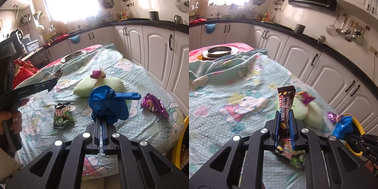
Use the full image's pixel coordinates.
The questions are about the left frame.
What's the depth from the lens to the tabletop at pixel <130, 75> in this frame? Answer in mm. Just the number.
259

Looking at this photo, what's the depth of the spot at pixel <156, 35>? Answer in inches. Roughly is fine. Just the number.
19

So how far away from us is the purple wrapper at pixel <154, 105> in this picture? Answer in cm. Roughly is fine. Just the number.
14

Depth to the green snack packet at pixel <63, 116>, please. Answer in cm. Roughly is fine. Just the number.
21

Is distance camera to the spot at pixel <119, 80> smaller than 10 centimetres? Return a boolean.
false

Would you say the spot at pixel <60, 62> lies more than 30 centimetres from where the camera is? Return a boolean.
true

